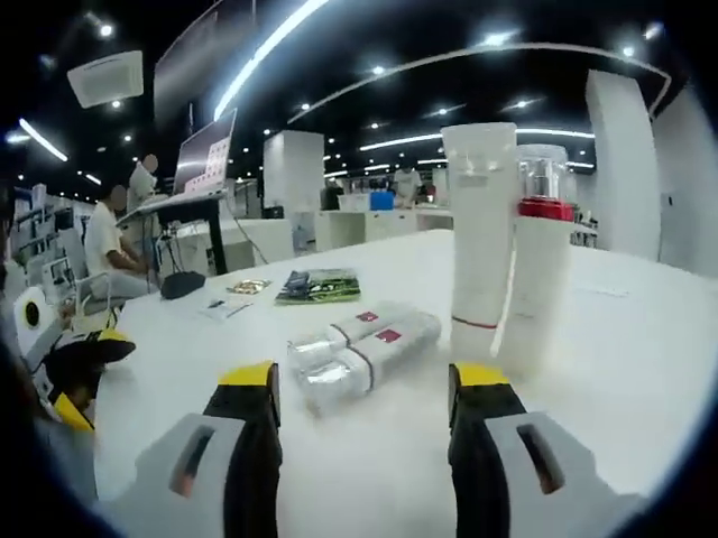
Operator: Between the point at [273, 135] and the point at [301, 272], which is nearer the lens?
Robot: The point at [301, 272]
Operator: In terms of distance from the camera, by what margin does the point at [435, 99] exceed the point at [294, 346] (metres)? Roughly is fine.
Robot: About 2.9 m
Operator: Give an estimate of the distance between the point at [318, 112] and the point at [294, 346]. I need it in metres. Roughly is fine.
Robot: About 4.6 m
Operator: Tell me whether the point at [489, 108] is closer to the camera than the point at [392, 354].
Robot: No
